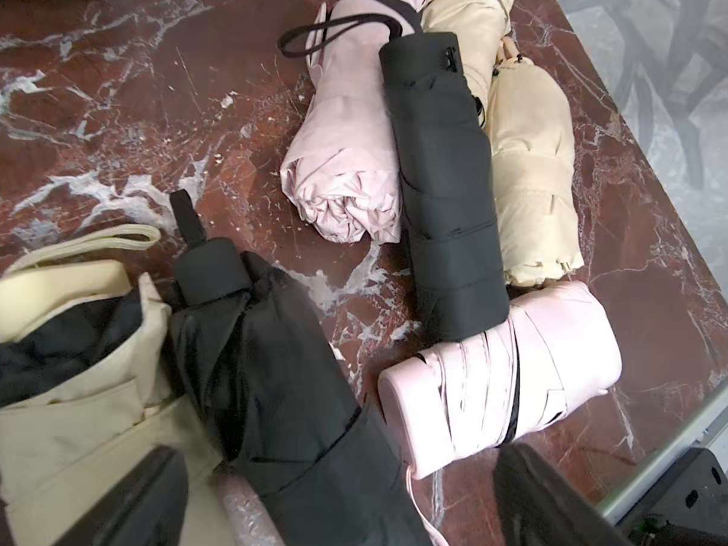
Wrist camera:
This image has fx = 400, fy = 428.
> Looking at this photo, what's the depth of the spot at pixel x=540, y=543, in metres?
0.082 m from the camera.
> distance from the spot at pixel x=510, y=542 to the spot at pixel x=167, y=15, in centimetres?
That's roughly 30.6 cm.
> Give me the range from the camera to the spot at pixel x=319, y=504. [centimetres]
About 16.1 cm from the camera.
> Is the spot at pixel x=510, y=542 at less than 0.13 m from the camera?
yep
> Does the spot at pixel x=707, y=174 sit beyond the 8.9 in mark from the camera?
yep
